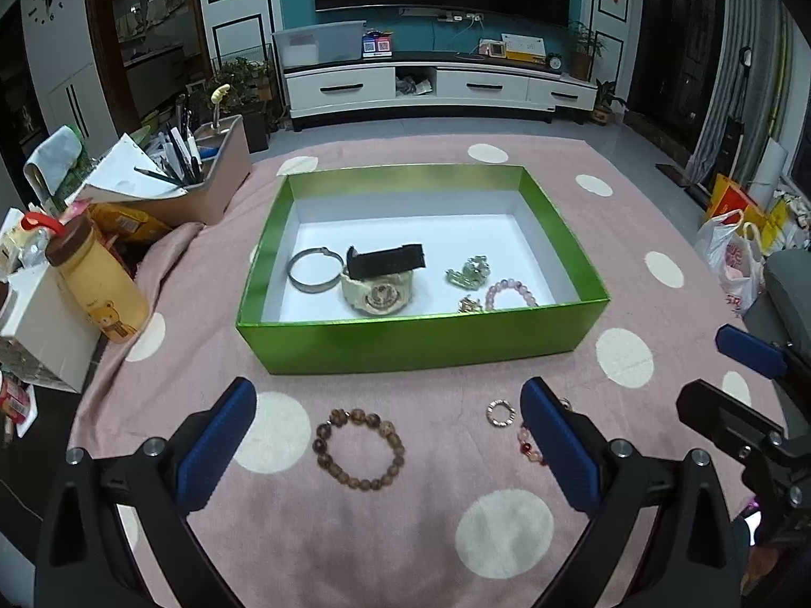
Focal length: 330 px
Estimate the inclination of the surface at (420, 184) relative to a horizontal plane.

Around 88 deg.

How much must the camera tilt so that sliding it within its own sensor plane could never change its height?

Around 38 deg.

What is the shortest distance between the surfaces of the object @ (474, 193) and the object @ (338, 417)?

Around 1.2 inches.

